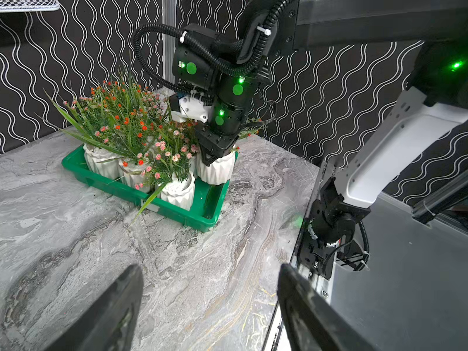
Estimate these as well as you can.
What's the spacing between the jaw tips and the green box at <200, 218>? I'd put it at 31 centimeters.
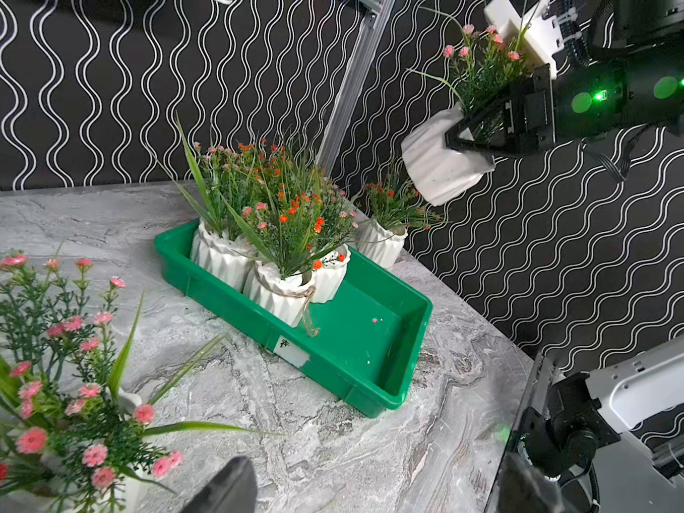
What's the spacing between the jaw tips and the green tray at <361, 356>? I'd put it at 44 centimeters.
